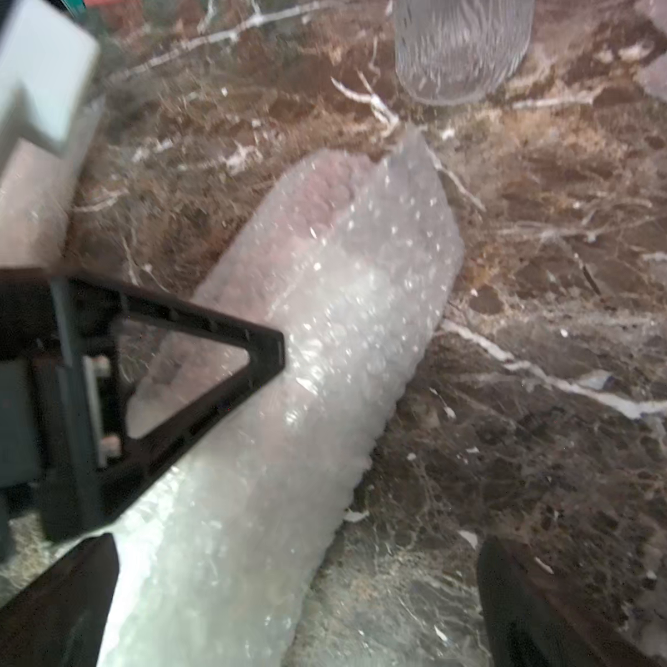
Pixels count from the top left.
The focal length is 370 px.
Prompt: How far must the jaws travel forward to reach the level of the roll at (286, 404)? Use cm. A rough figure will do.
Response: 5 cm

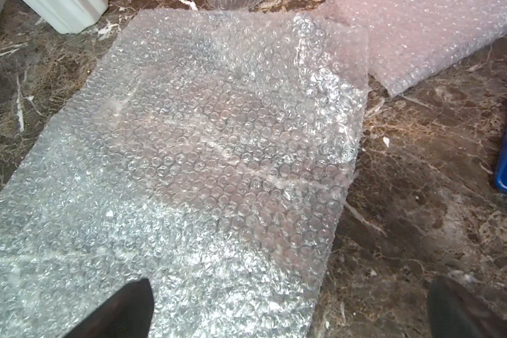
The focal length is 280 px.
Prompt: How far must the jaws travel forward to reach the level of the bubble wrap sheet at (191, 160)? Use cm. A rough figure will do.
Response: 15 cm

